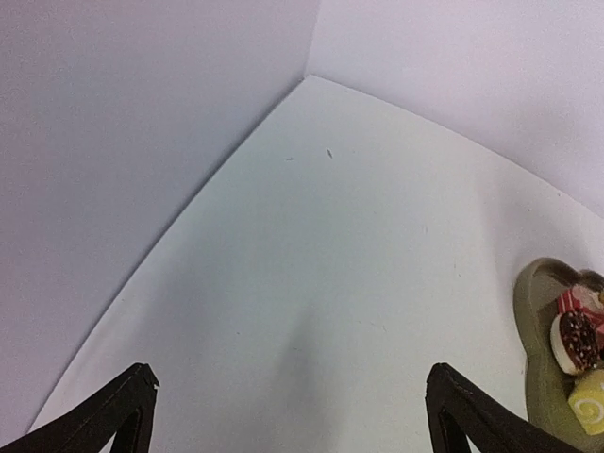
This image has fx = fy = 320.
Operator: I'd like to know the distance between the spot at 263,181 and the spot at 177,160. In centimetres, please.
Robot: 9.5cm.
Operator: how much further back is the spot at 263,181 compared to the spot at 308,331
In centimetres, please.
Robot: 9.2cm.
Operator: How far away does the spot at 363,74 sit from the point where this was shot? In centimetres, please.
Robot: 48.0cm.
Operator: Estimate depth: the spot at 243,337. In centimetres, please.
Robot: 21.3cm.
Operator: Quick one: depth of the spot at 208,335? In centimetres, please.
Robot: 20.9cm.
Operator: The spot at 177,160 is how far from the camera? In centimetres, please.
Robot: 24.7cm.
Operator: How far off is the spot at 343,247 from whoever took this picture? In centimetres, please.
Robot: 27.8cm.
